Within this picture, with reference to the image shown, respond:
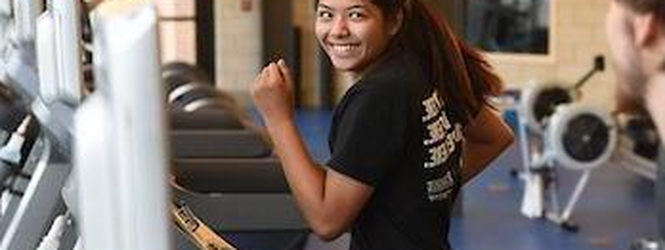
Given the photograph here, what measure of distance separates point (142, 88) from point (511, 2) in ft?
35.5

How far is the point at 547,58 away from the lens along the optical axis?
1157 centimetres

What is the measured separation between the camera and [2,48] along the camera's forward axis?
5.26 m

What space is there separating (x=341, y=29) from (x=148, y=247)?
5.32ft

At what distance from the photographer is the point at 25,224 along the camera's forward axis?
11.8ft

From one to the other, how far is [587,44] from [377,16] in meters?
8.84

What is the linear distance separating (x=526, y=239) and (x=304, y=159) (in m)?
4.58

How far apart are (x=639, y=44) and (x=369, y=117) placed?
3.89 ft

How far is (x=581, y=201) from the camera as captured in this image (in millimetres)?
8124

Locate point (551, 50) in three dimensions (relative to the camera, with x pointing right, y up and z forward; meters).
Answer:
(1.74, 0.59, 11.53)

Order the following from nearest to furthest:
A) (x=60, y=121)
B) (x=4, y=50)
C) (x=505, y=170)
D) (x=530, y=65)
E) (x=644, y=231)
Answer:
(x=60, y=121) → (x=4, y=50) → (x=644, y=231) → (x=505, y=170) → (x=530, y=65)

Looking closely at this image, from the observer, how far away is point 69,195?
8.28 feet

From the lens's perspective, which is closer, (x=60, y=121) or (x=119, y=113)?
(x=119, y=113)

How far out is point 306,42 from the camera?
41.3ft

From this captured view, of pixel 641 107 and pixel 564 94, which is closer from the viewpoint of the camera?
pixel 641 107

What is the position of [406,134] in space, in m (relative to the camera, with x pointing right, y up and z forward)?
(0.13, -0.02, 2.61)

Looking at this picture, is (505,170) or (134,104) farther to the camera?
(505,170)

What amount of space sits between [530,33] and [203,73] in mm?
3068

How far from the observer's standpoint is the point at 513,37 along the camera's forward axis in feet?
38.7

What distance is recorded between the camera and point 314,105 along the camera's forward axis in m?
12.6

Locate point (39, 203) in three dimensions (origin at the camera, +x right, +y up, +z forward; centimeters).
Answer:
(-71, -19, 361)

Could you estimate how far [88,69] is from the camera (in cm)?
499

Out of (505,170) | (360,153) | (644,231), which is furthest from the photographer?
(505,170)
